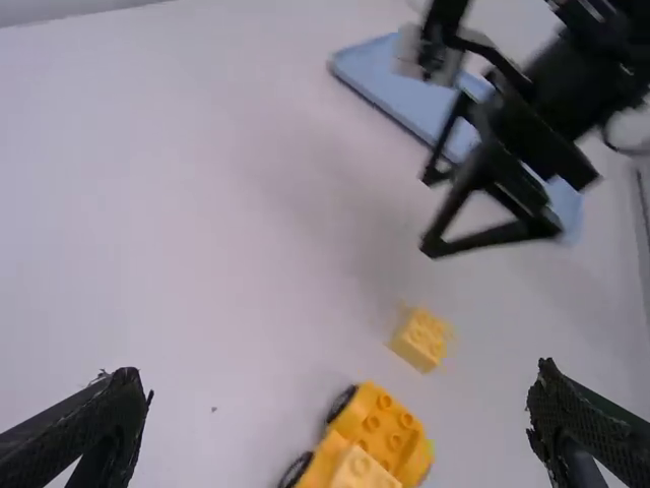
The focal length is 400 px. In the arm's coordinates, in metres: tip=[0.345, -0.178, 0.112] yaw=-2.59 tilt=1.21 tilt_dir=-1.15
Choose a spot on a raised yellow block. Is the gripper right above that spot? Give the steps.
Raised yellow block: at (361, 471)
Going straight down, the gripper lands: below the image
Offset right in the image ≈ 0.053 m
Offset up in the image ≈ 0.011 m
Image right, in the arm's axes = (cos(yaw), sin(yaw)) = (cos(-2.59), sin(-2.59)) = (-0.852, -0.524)
Image up, in the arm's axes = (-sin(yaw), cos(yaw)) = (0.524, -0.852)
Move = offset right · image right + offset up · image up = 0.053 · (-0.852, -0.524) + 0.011 · (0.524, -0.852) = (-0.039, -0.037) m
New position = tip + move = (0.345, -0.178) + (-0.039, -0.037) = (0.306, -0.215) m
Distance to move = √((-0.039)² + (-0.037)²) = 0.054 m
Lined up (within 0.02 m)? 0.054 ≥ 0.02, so no
